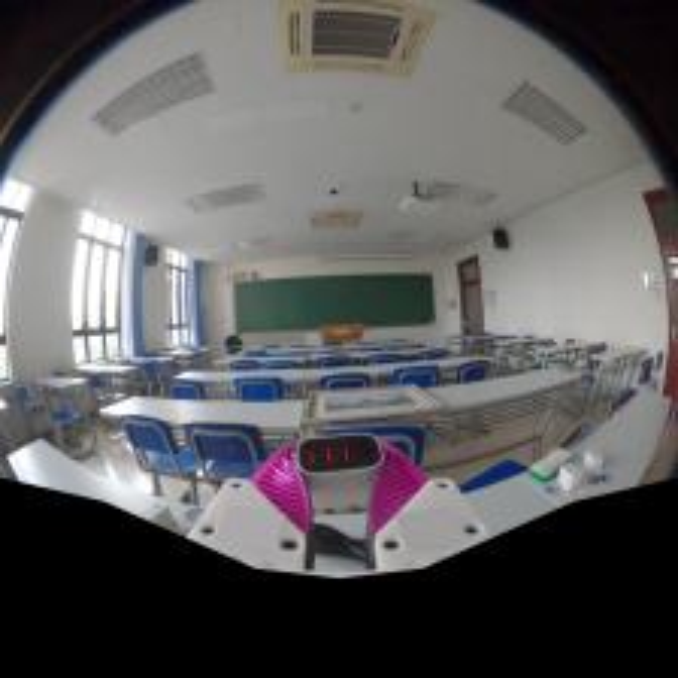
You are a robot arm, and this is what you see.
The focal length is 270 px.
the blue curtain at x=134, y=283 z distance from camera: 3633mm
